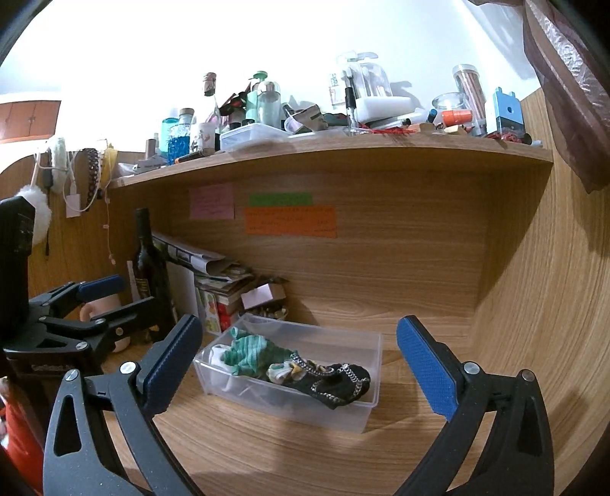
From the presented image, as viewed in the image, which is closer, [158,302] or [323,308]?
[158,302]

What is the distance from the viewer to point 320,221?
18.32 inches

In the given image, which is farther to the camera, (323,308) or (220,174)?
(323,308)

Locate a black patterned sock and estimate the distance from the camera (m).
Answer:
(334, 386), 0.233 m

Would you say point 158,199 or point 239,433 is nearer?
point 239,433

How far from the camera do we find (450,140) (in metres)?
0.176

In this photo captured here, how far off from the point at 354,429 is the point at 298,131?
0.379m

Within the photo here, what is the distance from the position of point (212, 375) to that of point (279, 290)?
250mm

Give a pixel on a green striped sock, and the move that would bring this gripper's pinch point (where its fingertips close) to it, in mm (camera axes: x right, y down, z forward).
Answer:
[252, 352], offset (-61, 95, 155)

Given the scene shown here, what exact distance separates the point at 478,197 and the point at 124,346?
31.03 inches

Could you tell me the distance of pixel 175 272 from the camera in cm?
45.7

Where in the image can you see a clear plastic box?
(376, 365)

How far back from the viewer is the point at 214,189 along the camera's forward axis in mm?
529

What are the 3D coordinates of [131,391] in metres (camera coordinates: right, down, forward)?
(-0.054, 0.045, 0.051)

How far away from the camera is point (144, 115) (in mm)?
576

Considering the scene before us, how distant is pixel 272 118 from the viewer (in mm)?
344

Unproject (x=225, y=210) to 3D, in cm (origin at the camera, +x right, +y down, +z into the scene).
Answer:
(-17.4, -9.8, 53.3)

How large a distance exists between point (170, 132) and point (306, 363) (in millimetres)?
427

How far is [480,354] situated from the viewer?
0.315m

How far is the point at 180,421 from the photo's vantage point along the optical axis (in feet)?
0.797

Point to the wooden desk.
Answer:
(419, 450)

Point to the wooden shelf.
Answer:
(342, 153)
